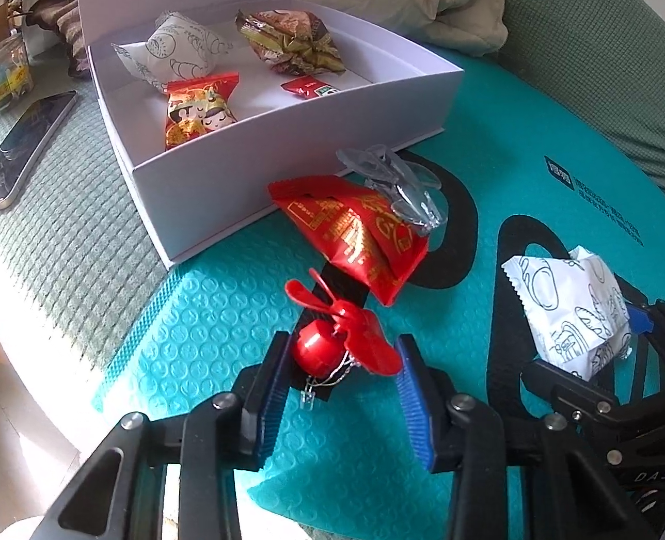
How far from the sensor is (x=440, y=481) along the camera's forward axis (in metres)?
0.108

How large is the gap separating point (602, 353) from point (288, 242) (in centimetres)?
18.1

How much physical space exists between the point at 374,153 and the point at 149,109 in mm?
177

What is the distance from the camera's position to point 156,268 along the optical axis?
0.457 feet

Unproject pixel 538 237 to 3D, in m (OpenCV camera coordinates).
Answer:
(0.153, -0.023, 0.200)

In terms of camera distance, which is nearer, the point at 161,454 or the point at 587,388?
the point at 161,454

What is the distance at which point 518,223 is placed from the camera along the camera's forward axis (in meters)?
0.202

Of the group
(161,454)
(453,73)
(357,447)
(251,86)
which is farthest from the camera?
(251,86)

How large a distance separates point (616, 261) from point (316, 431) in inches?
12.14

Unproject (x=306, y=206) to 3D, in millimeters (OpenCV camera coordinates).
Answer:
(-12, -29, 140)

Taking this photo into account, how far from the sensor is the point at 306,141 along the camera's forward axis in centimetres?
14.0

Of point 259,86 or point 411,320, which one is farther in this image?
point 259,86

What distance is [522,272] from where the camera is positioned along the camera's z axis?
14.8 centimetres

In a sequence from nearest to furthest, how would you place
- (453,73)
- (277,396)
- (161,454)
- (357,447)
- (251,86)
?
(161,454) → (277,396) → (357,447) → (453,73) → (251,86)

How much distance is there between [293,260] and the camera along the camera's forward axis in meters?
0.150

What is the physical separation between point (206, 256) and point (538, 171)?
295mm

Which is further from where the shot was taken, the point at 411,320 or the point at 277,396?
the point at 411,320

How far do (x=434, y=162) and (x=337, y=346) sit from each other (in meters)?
0.166

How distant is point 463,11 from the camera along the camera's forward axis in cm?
33.0

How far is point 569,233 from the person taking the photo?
21.4 centimetres

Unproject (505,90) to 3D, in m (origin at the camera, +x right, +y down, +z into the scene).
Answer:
(0.246, -0.256, 0.350)

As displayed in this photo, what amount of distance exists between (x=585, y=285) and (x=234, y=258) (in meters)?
0.178

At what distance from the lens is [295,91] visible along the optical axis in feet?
0.703
